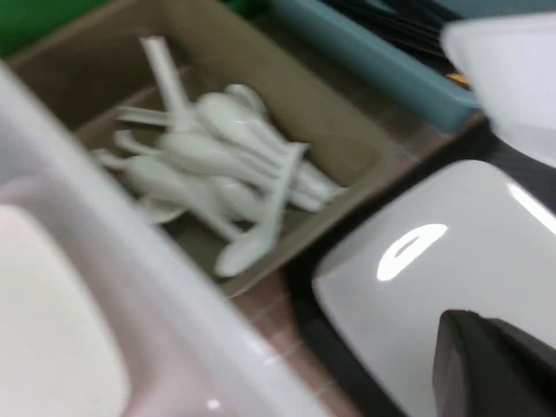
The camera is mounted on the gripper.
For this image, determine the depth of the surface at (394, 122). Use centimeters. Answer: About 56.6 centimeters
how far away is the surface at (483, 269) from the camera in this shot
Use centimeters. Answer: About 47.2 centimeters
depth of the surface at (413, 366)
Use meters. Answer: About 0.430 meters
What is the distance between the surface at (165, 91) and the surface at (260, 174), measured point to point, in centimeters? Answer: About 13.5 centimeters
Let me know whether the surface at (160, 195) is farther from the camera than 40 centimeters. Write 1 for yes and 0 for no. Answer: 1
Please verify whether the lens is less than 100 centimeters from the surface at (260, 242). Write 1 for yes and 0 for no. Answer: 1
